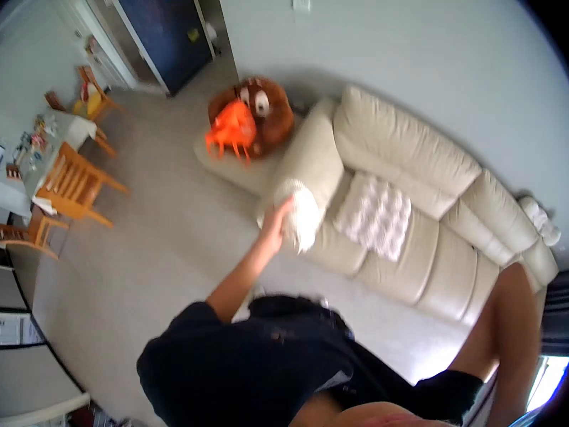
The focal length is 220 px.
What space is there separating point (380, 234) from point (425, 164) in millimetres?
525

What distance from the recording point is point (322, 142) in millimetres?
1251

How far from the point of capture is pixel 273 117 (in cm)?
124.8

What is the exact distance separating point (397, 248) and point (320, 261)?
47.3 cm

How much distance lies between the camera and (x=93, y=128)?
1.444 metres

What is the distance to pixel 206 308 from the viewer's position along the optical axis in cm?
34.8

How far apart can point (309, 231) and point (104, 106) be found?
2.616 metres

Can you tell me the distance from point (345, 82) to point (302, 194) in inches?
34.64

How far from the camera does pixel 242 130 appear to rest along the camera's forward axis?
1238 mm

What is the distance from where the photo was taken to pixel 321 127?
1.243 meters

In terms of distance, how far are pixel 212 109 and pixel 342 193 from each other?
980mm

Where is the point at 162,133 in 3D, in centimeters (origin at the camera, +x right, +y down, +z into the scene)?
(-114.8, -78.5, 176.3)

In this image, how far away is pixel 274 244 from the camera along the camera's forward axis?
506 mm

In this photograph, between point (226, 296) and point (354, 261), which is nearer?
point (226, 296)

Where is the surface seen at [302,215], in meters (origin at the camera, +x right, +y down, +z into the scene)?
(0.044, 0.005, 0.545)

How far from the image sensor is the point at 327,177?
4.054 feet

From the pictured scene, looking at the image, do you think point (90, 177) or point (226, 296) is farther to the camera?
point (90, 177)

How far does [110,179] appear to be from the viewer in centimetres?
153.3

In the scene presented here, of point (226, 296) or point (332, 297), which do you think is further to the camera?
point (332, 297)

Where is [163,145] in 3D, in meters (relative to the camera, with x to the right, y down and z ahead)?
(-1.121, -0.649, 1.754)

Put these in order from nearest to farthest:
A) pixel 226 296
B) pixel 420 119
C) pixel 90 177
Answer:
pixel 226 296 < pixel 420 119 < pixel 90 177

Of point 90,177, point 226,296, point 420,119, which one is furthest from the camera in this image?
point 90,177

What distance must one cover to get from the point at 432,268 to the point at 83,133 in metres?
3.176
